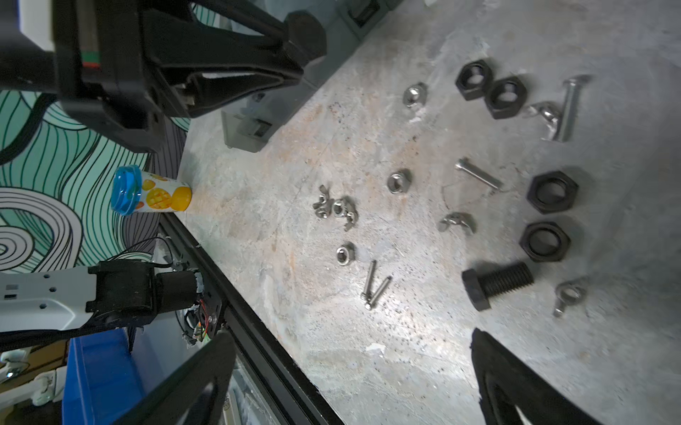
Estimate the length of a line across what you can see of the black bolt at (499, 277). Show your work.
Actual size ≈ 4.0 cm
Edges: (468, 294), (525, 264)
Size in pixels = √((525 - 468)² + (294 - 264)²) = 64 px
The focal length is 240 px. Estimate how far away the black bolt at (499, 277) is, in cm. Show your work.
Distance from the camera = focal length × actual size / size in pixels = 240 × 4.0 / 64 = 15.0 cm
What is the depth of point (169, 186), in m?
0.506
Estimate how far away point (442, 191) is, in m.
0.203
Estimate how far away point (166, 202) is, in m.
0.504
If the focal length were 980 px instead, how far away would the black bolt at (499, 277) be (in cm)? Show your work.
Distance from the camera = focal length × actual size / size in pixels = 980 × 4.0 / 64 = 61.2 cm
